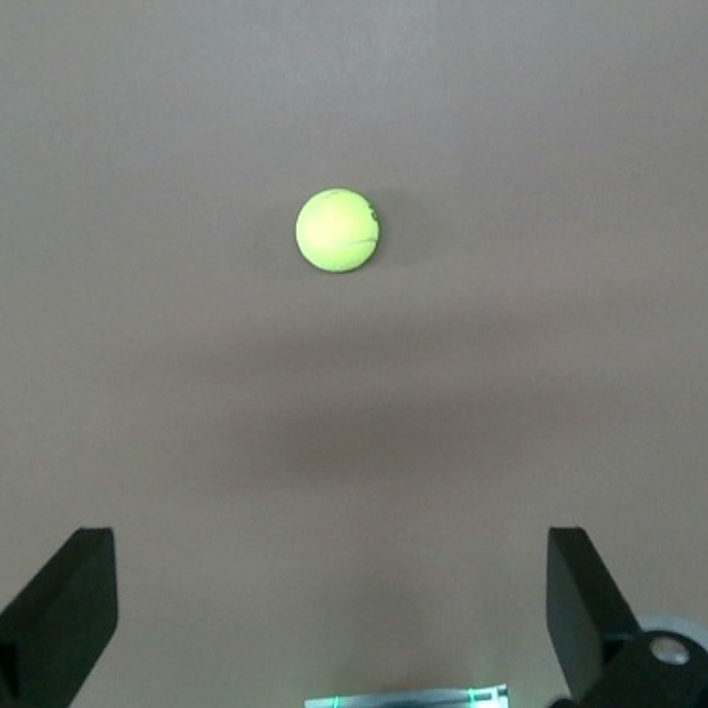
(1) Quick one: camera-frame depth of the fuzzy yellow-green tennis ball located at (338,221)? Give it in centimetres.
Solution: about 57.9 cm
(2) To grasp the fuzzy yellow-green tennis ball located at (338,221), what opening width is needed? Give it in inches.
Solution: about 2.5 in
